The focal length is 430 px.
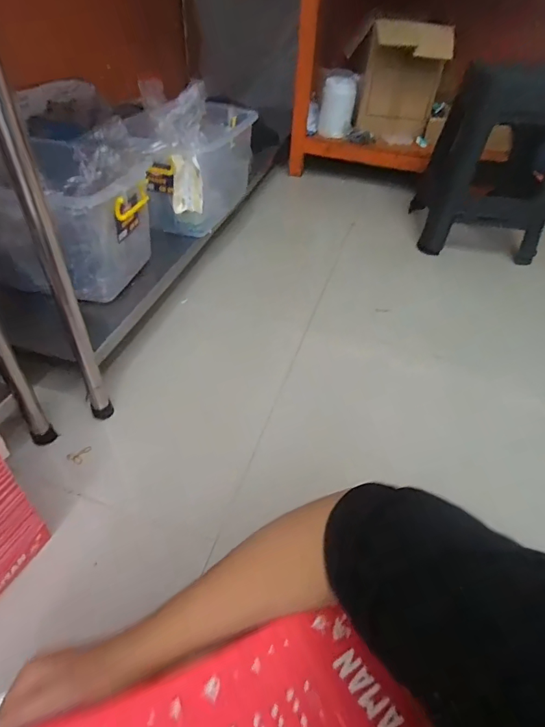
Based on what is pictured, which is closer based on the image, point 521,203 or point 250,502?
point 250,502

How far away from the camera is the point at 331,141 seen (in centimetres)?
166.6

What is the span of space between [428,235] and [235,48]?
4.532 feet

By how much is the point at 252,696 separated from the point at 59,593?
0.578 meters

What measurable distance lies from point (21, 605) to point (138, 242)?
2.350 ft

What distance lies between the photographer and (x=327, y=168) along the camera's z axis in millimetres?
1730

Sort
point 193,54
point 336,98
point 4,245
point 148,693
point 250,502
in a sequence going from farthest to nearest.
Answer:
point 193,54, point 336,98, point 250,502, point 4,245, point 148,693

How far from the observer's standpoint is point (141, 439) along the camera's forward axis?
3.127ft

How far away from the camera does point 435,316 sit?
156.5 cm

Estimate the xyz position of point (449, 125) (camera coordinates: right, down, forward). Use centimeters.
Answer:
(57.8, -77.5, 139.6)

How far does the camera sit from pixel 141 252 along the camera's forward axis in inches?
38.06

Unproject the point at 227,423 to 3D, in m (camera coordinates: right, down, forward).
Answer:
(-0.115, 0.153, 1.090)

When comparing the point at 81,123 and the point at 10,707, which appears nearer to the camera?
the point at 10,707

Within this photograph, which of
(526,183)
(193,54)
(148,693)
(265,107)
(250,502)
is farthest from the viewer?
(265,107)

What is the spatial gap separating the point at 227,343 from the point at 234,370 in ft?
0.248

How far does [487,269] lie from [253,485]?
109.4 centimetres

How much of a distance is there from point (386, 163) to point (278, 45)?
3.010 feet

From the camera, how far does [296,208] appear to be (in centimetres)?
154.6

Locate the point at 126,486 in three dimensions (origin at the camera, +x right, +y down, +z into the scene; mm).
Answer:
(-297, 250, 872)

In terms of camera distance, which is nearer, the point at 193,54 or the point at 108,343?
the point at 108,343

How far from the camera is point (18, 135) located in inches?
19.64

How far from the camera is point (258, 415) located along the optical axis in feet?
3.666

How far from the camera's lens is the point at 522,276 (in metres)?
1.444
